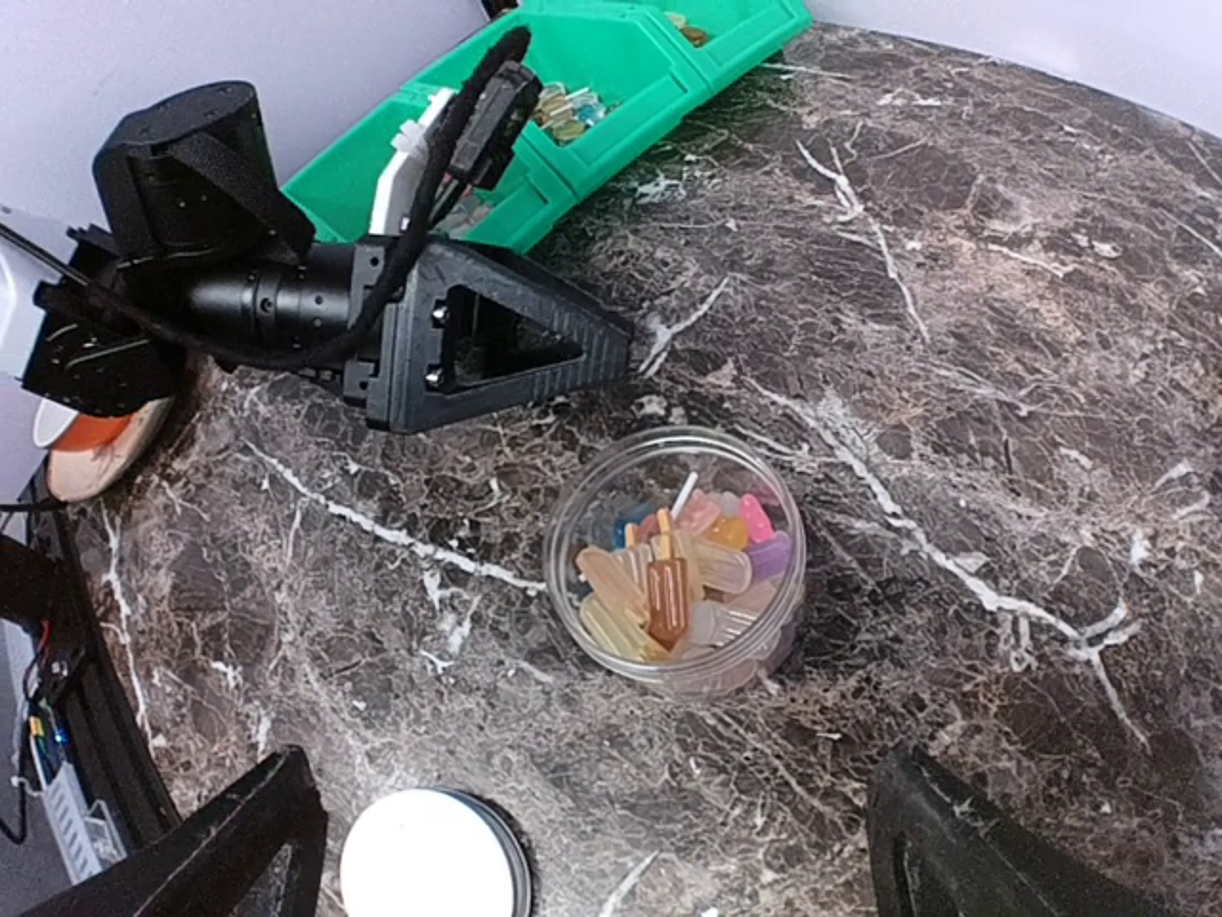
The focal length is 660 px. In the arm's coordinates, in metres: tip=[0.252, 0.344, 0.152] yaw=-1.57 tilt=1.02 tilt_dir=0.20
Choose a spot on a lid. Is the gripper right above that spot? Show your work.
Lid: pixel (426, 851)
Going straight down, the gripper lands at: (720, 801)
Offset right in the picture ≈ -0.115 m
Offset up in the picture ≈ -0.021 m
Picture right, in the arm's axes = (cos(yaw), sin(yaw)) = (cos(-1.57), sin(-1.57)) = (0.001, -1.000)
Picture up, in the arm's axes = (-sin(yaw), cos(yaw)) = (1.000, 0.001)
Move = offset right * picture right + offset up * picture up = -0.115 * (0.001, -1.000) + (-0.021) * (1.000, 0.001) = (-0.021, 0.115) m
New position = tip + move = (0.252, 0.344) + (-0.021, 0.115) = (0.231, 0.459) m
Length of the move = sqrt((-0.021)^2 + 0.115^2) = 0.117 m
Lined up (within 0.02 m)? 0.117 >= 0.02, so no
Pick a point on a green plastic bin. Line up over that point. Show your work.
Green plastic bin: pixel (333, 190)
Going straight down, the gripper lands at: (720, 801)
Offset right in the picture ≈ -0.221 m
Offset up in the picture ≈ 0.371 m
Picture right, in the arm's axes = (cos(yaw), sin(yaw)) = (cos(-1.57), sin(-1.57)) = (0.001, -1.000)
Picture up, in the arm's axes = (-sin(yaw), cos(yaw)) = (1.000, 0.001)
Move = offset right * picture right + offset up * picture up = -0.221 * (0.001, -1.000) + 0.371 * (1.000, 0.001) = (0.371, 0.221) m
New position = tip + move = (0.252, 0.344) + (0.371, 0.221) = (0.623, 0.565) m
Length of the move = sqrt(0.371^2 + 0.221^2) = 0.432 m
Already lined up (within 0.02 m)? 0.432 >= 0.02, so no
